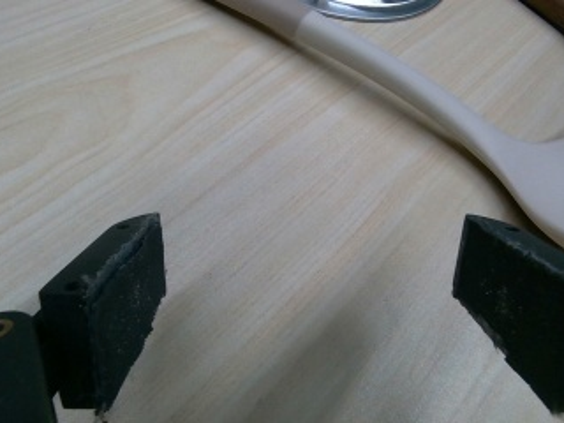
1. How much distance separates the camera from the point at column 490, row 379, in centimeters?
12.1 cm.
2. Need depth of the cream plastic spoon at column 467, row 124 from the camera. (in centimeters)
15.7 cm.
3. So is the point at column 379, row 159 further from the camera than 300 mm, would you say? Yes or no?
No.
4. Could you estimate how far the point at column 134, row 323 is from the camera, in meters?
0.077 m.
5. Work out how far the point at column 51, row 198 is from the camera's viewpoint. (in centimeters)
12.5 cm.
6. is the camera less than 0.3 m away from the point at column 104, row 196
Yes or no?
Yes.
